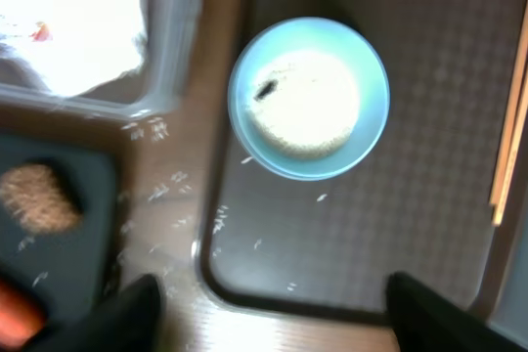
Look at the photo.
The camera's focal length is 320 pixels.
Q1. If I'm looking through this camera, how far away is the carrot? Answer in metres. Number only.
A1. 0.261

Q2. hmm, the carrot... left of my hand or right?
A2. left

